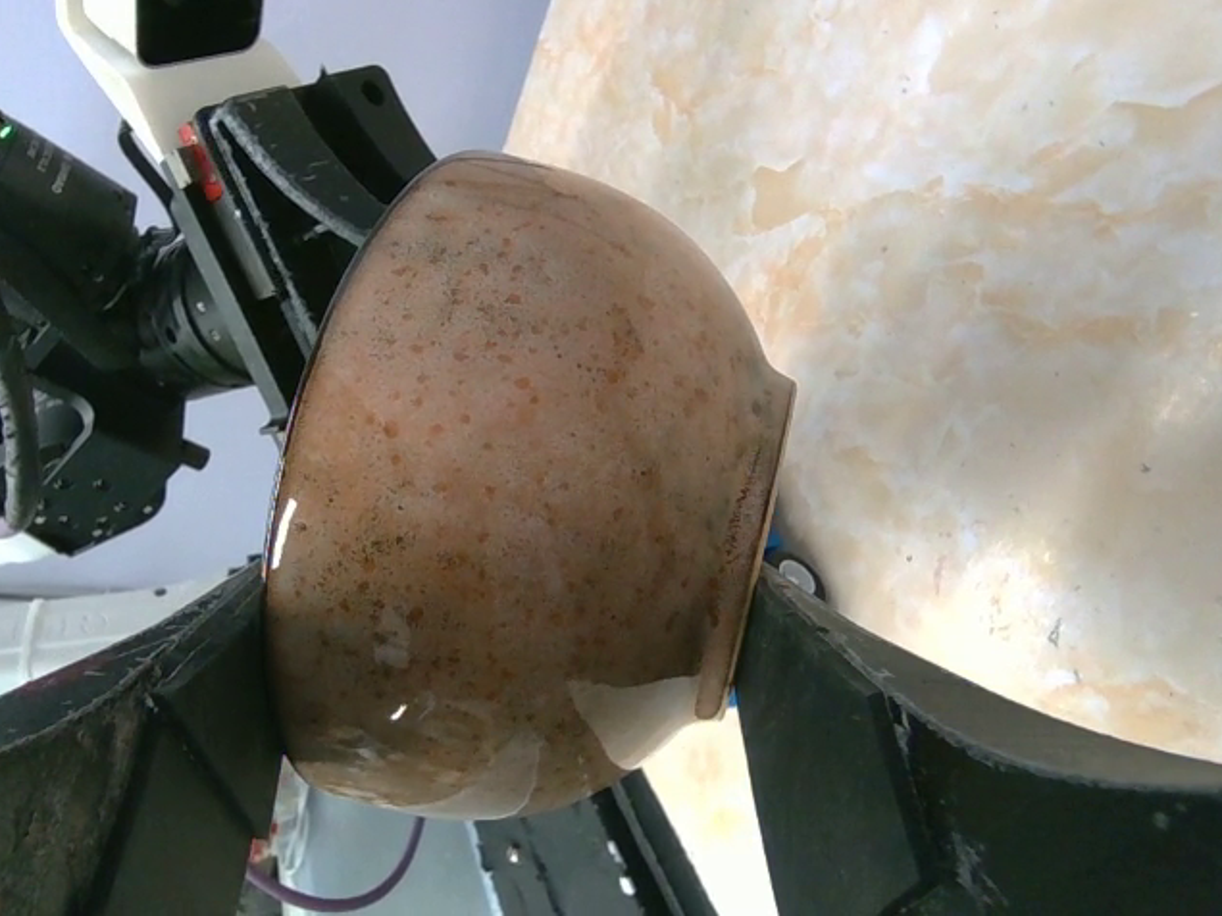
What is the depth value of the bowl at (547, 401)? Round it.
0.11 m.
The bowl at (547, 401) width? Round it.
Around 0.07 m across.
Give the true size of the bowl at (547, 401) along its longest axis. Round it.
Around 0.10 m, longest side.
